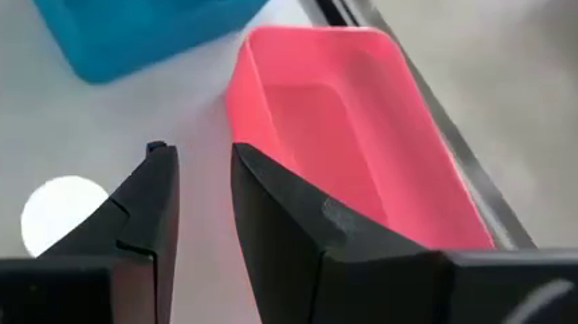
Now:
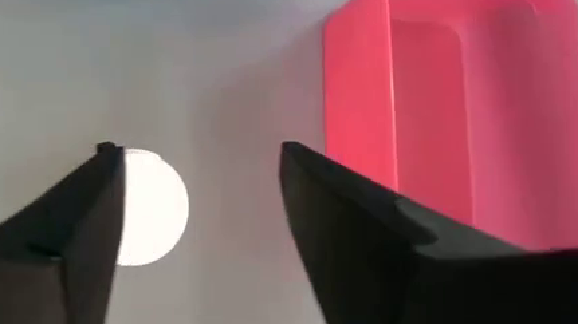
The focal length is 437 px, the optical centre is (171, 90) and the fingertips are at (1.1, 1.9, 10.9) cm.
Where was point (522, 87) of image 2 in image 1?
[386, 117]
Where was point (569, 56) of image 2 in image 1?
[407, 86]
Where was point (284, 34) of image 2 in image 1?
[194, 108]
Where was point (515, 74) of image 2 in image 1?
[379, 109]
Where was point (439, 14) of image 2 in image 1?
[310, 74]
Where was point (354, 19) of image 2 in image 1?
[239, 80]
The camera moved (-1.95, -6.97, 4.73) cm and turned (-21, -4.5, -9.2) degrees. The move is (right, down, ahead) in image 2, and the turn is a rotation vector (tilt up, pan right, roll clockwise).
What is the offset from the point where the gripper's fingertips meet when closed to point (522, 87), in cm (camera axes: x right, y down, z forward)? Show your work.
In image 1: (386, 117)
Lens distortion: small
Without the rotation = (386, 117) rotated by (21, 4.5, 9.2) degrees = (444, -8)
Shift in y = -8 - 87 = -95 px
Pixels from centre = -8 - 90 = -98 px
Depth = (focal length * move down - pixels from centre * move ahead) / shift = (437 * (-6.97) - (-98) * 4.73) / (-95) = (-3045.89 - (-463.54)) / (-95) = -2582.35 / (-95) = 27.2 cm
Right of the camera ≈ 22.2 cm
Down from the camera ≈ -0.2 cm
From the fingertips = (right, down, depth) - fingertips = (22.2, -0.2, 27.2) - (1.1, 1.9, 10.9) = (21.1, -2.1, 16.3) cm
Would the fingertips close on that exact spot? no
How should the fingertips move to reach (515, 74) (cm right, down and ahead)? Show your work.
In image 1: (379, 109)
Lens distortion: small
Without the rotation = (379, 109) rotated by (21, 4.5, 9.2) degrees = (440, -18)
Shift in y = -18 - 74 = -92 px
Pixels from centre = -18 - 90 = -108 px
Depth = (focal length * move down - pixels from centre * move ahead) / shift = (437 * (-6.97) - (-108) * 4.73) / (-92) = (-3045.89 - (-510.84)) / (-92) = -2535.05 / (-92) = 27.6 cm
Right of the camera ≈ 22.1 cm
Down from the camera ≈ -1.0 cm
From the fingertips = (right, down, depth) - fingertips = (22.1, -1.0, 27.6) - (1.1, 1.9, 10.9) = (21.0, -2.9, 16.7) cm
Would the fingertips close on that exact spot? no
